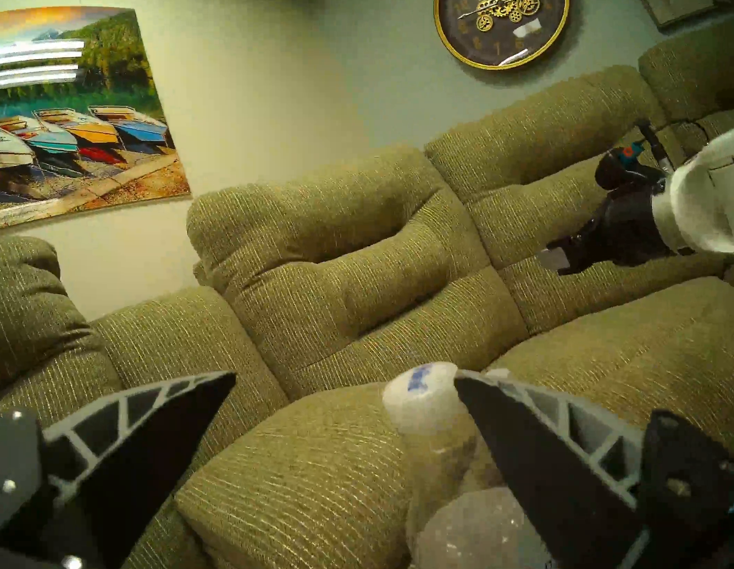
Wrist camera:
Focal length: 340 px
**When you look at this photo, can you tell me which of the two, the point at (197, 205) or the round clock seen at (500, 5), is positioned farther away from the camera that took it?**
round clock seen at (500, 5)

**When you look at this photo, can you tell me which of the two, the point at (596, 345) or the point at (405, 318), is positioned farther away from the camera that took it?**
point at (405, 318)

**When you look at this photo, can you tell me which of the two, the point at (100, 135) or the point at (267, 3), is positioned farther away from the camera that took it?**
point at (267, 3)

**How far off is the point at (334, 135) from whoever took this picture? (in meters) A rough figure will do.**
1.65

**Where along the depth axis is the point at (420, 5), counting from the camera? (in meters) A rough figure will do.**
1.46

